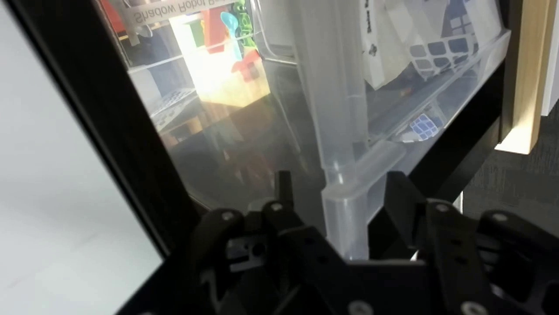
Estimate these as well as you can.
1. Estimate the camera's range to the point at column 324, row 277. Report lengths in inches. Just the number.
3
2. Does the box at column 347, row 223 sit beyond the 10 inches mark from the camera?
no
3. I want the one farther from the camera, the point at column 243, row 239 or the point at column 415, row 246.
point at column 415, row 246
4. the point at column 29, row 299 or the point at column 402, row 169 nearer to camera
point at column 29, row 299
5. How far would I have to move to get from the box at column 347, row 223 to the point at column 346, row 289 in a straight line? Report lengths in inches. Just the number.
3
6. What's the depth to the point at column 346, row 289? Report lengths in inches. Just the number.
3
